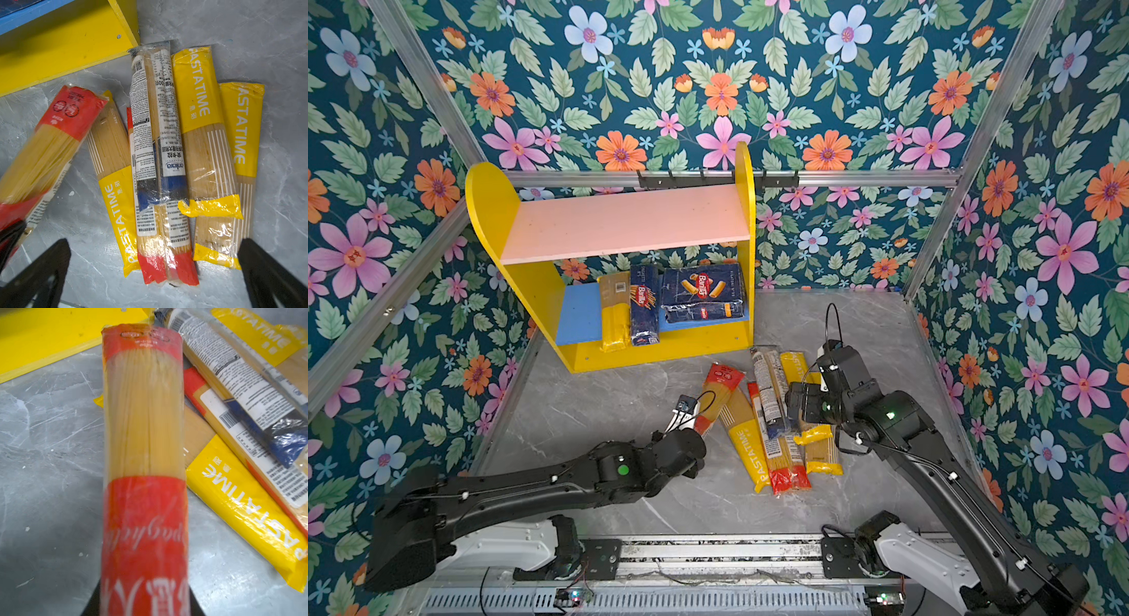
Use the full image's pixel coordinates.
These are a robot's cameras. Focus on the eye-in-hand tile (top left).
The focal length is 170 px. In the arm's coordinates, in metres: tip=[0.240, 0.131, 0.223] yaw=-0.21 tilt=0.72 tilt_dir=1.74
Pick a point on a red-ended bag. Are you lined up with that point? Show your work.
Red-ended bag: pixel (167, 266)
Where the gripper would land if lowered straight down: (189, 207)
Error right in the image ≈ -0.035 m
Error up in the image ≈ -0.081 m
Image right, in the arm's axes = (cos(yaw), sin(yaw)) = (cos(-0.21), sin(-0.21)) = (0.978, -0.208)
Image up, in the arm's axes = (-sin(yaw), cos(yaw)) = (0.208, 0.978)
Move = error right × image right + error up × image up = -0.035 × (0.978, -0.208) + (-0.081) × (0.208, 0.978) = (-0.051, -0.072) m
New position = tip + move = (0.240, 0.131) + (-0.051, -0.072) = (0.189, 0.059) m
Distance to move = √((-0.051)² + (-0.072)²) = 0.088 m
Lined up (within 0.02 m)? 0.088 ≥ 0.02, so no
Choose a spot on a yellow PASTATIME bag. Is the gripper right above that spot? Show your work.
Yellow PASTATIME bag: pixel (116, 202)
Where the gripper would land if lowered straight down: (189, 207)
Error right in the image ≈ -0.124 m
Error up in the image ≈ 0.003 m
Image right, in the arm's axes = (cos(yaw), sin(yaw)) = (cos(-0.21), sin(-0.21)) = (0.978, -0.208)
Image up, in the arm's axes = (-sin(yaw), cos(yaw)) = (0.208, 0.978)
Move = error right × image right + error up × image up = -0.124 × (0.978, -0.208) + 0.003 × (0.208, 0.978) = (-0.121, 0.029) m
New position = tip + move = (0.240, 0.131) + (-0.121, 0.029) = (0.119, 0.160) m
Distance to move = √((-0.121)² + 0.029²) = 0.124 m
Lined up (within 0.02 m)? 0.124 ≥ 0.02, so no
